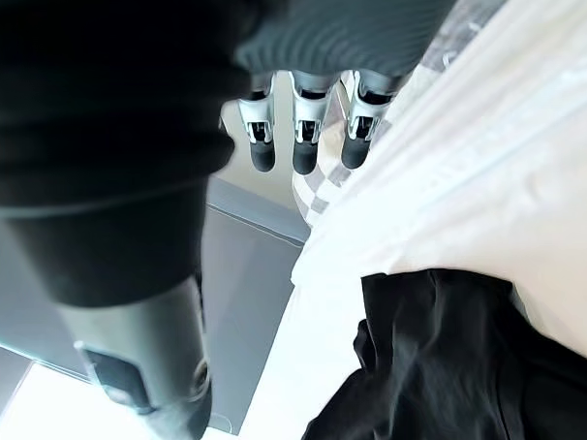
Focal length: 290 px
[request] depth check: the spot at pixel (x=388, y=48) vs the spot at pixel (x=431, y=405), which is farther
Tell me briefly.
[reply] It would be the spot at pixel (x=431, y=405).
